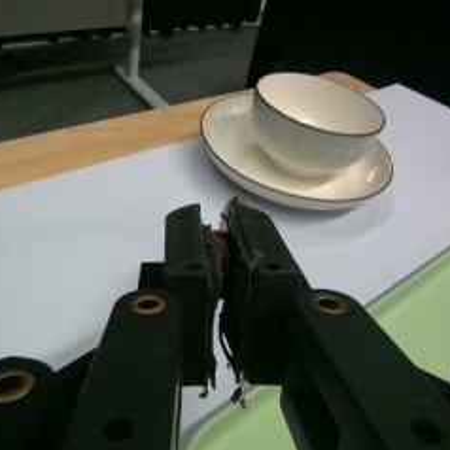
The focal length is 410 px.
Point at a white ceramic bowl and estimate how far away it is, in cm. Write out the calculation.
Pixel: (328, 131)
Endpoints: (251, 107), (371, 147)
Span in pixels = √((371 - 251)² + (147 - 107)²) = 126 px
True span ≈ 10.4 cm
Distance = focal length · true span / span in pixels = 410 · 10.4 / 126 = 33.8 cm
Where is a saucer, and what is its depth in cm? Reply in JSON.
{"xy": [354, 184], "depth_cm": 36.9}
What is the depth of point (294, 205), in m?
0.334
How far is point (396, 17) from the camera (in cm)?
105.3
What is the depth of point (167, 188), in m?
0.361
